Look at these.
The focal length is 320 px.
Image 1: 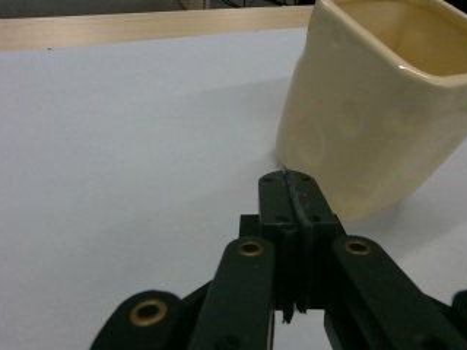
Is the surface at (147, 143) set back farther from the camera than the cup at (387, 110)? Yes.
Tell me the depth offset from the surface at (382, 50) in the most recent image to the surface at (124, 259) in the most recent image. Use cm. 4.6 cm.
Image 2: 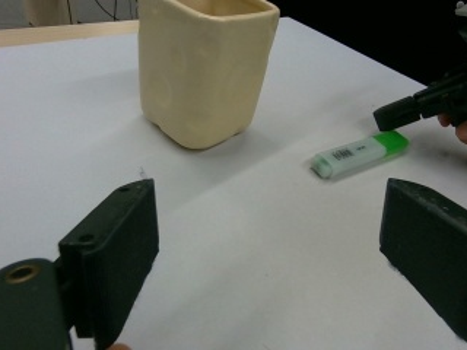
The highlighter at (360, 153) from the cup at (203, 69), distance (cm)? 16.6 cm.
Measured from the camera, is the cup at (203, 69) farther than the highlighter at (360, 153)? No.
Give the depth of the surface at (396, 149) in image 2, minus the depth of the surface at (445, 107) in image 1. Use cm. 18.8 cm.
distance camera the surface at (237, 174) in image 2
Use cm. 26.2 cm.
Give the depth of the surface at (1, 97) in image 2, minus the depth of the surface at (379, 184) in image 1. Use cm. 11.5 cm.
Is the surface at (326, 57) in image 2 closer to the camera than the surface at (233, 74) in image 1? No.
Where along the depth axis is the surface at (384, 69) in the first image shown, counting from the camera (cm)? 12.8 cm.
